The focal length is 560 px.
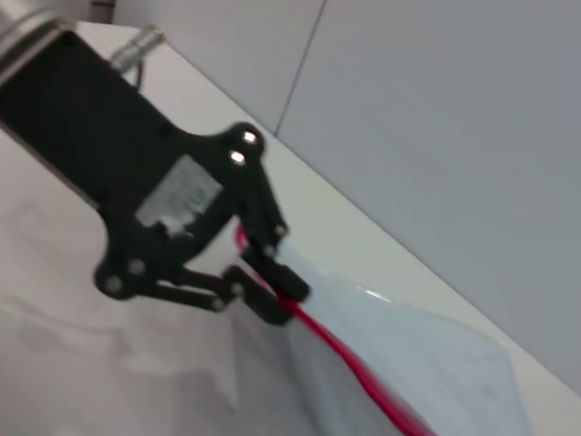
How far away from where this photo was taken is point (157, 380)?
0.319 meters

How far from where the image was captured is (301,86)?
0.596 metres

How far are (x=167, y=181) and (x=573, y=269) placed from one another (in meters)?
0.325

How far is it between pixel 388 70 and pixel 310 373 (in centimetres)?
28.0

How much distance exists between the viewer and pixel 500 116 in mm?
432

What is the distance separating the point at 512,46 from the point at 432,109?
84mm

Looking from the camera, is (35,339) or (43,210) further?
(43,210)

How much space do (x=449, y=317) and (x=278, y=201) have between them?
0.184 metres

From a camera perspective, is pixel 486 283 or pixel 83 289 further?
pixel 486 283

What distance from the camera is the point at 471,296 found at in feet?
1.591

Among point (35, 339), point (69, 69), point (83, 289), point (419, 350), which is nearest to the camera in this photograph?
point (69, 69)

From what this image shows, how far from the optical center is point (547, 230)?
42.2cm

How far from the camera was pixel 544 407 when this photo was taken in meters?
0.406

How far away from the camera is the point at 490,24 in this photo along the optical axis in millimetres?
418

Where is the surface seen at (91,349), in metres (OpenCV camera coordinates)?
(-0.112, 0.074, 0.322)

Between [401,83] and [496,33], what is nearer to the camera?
[496,33]

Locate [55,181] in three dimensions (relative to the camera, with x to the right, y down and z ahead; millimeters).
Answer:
(-181, -28, 442)

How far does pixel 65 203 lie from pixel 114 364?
0.509 feet

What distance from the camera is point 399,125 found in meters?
0.507

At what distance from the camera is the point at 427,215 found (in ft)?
1.651

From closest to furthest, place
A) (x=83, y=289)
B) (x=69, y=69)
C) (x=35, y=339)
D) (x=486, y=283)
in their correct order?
1. (x=69, y=69)
2. (x=35, y=339)
3. (x=83, y=289)
4. (x=486, y=283)

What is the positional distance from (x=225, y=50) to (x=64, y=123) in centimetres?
50.4

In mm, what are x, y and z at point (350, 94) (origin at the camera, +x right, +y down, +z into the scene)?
(57, -118, 544)
